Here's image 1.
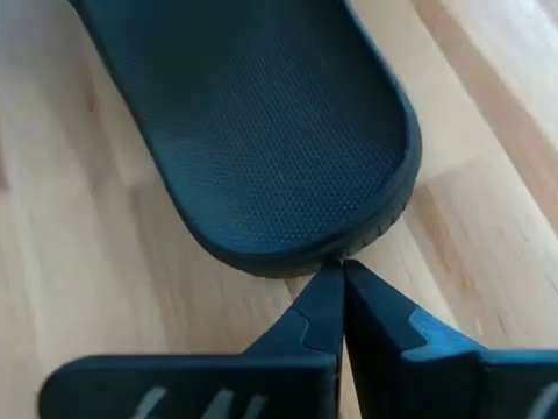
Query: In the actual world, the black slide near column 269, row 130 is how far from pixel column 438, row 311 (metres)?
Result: Best guess: 0.083 m.
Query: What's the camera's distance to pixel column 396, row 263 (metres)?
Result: The depth is 0.125 m.
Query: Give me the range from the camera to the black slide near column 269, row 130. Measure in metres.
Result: Approximately 0.131 m.
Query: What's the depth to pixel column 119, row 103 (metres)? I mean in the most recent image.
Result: Approximately 0.160 m.
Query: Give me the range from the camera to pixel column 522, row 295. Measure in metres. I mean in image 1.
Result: Looks like 0.116 m.
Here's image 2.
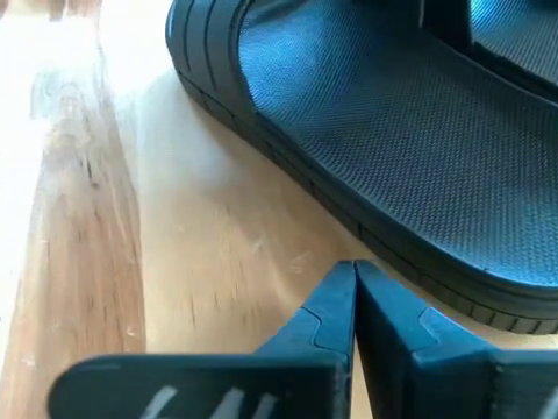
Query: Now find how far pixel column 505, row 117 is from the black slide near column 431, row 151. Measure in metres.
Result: It comes to 0.033 m.
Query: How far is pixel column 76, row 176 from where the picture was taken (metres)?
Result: Roughly 0.175 m.
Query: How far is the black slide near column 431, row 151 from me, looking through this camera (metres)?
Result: It's about 0.126 m away.
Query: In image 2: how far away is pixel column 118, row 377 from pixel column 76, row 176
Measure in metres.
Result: That's roughly 0.159 m.
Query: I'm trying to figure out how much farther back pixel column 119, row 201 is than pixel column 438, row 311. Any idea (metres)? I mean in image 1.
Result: The gap is 0.028 m.
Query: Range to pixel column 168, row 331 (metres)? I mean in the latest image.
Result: Depth: 0.125 m.
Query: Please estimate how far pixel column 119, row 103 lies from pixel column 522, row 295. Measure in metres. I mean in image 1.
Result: 0.167 m or so.
